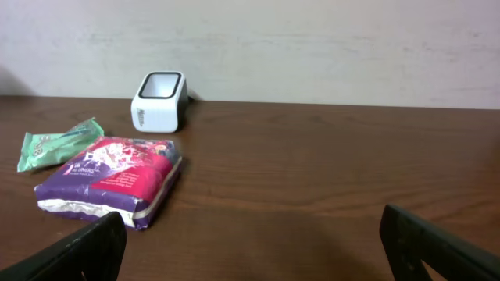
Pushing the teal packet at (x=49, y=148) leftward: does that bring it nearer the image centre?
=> no
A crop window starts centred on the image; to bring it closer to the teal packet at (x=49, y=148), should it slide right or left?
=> left
